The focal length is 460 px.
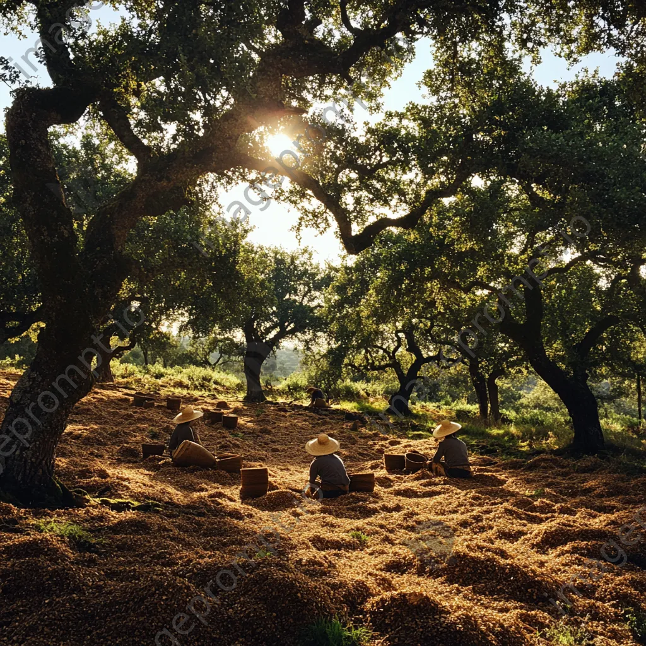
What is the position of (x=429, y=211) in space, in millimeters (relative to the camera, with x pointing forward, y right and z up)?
(13531, 3172, 3321)

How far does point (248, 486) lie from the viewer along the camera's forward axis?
29.1ft

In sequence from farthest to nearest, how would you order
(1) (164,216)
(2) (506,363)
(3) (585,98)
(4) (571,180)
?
(2) (506,363) → (1) (164,216) → (3) (585,98) → (4) (571,180)

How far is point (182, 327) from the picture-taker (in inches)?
940

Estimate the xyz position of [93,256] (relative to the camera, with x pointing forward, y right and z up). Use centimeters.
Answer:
(764, -384, 111)

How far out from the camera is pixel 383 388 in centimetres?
4791

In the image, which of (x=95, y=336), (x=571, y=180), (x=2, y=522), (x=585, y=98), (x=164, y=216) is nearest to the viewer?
(x=2, y=522)

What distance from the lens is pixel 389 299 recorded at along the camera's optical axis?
17016 mm

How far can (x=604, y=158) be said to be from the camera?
10.8 meters

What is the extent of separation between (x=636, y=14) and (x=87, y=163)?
2192 centimetres

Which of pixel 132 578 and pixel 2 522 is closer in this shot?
pixel 132 578

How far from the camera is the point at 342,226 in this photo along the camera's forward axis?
10711 millimetres

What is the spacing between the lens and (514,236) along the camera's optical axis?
16.3 meters

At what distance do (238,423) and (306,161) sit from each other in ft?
33.9

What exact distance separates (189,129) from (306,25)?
3284 mm

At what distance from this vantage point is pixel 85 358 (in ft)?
23.6

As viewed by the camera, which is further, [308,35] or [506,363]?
[506,363]

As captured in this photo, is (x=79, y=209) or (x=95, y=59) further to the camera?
(x=79, y=209)

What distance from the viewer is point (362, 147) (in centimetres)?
1116

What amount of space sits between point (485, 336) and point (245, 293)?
1068cm

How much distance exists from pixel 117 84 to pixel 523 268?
13353 mm

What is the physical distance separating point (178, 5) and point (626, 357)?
853 inches

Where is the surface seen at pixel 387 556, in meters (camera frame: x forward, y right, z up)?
(6.19, 0.88, -3.17)
